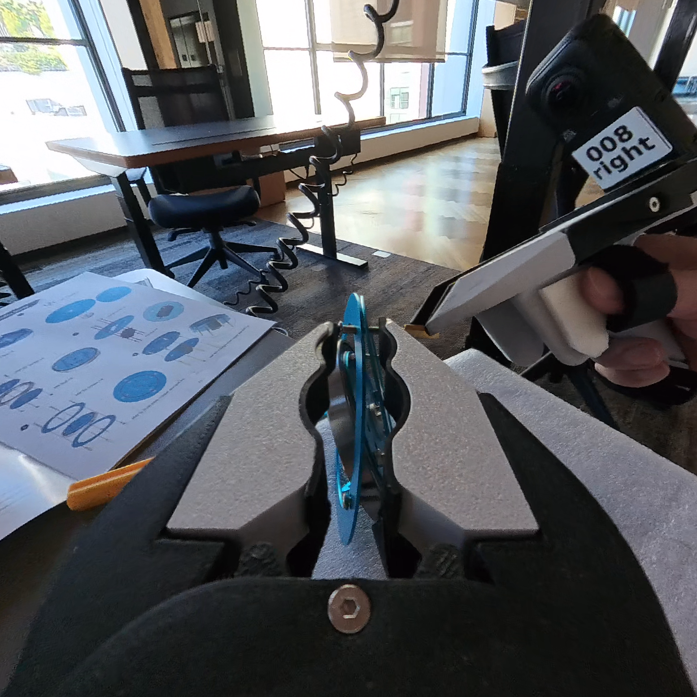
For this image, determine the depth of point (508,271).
14.4 cm

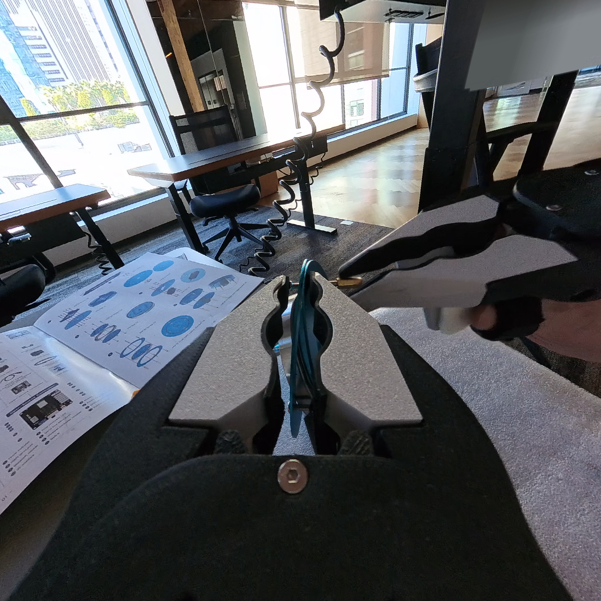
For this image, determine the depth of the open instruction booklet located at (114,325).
33.8 cm

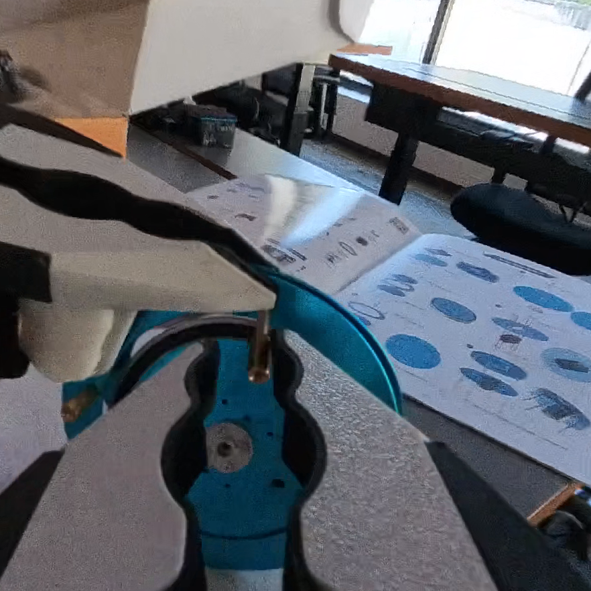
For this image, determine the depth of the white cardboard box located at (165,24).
46.2 cm

